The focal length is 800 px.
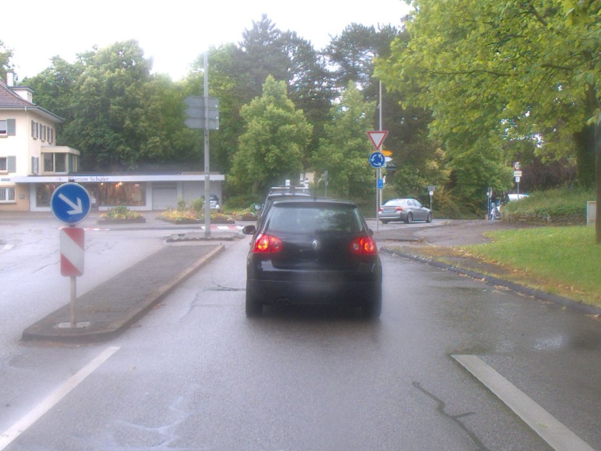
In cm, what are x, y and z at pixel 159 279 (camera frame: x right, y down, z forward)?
(-235, 86, 1339)

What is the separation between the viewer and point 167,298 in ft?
38.6

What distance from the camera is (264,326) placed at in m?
9.57

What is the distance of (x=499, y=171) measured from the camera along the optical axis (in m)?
77.7

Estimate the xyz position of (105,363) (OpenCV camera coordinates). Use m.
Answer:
(-1.76, 1.18, 7.25)

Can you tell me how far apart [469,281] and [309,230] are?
20.0ft

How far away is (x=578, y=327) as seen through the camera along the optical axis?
32.7 feet

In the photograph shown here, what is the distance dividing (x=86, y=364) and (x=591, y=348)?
16.8 feet

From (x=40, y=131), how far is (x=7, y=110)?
6273 mm

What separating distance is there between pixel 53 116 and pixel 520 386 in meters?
77.6

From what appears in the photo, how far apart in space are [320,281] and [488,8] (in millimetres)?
10500

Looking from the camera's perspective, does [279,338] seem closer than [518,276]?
Yes

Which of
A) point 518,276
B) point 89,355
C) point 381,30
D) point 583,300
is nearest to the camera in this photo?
point 89,355

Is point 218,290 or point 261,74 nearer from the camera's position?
point 218,290

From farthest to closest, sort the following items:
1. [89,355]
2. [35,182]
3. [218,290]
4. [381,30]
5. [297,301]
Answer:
[381,30] → [35,182] → [218,290] → [297,301] → [89,355]

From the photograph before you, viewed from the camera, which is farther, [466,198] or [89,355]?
[466,198]

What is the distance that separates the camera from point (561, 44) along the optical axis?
17.4 metres

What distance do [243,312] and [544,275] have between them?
656 cm

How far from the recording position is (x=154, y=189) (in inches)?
2902

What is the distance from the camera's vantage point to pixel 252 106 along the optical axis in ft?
216

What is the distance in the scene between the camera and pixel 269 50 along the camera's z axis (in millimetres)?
76046

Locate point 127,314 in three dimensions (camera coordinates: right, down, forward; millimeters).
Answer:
(-2041, 997, 9469)

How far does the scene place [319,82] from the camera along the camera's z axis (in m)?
79.0
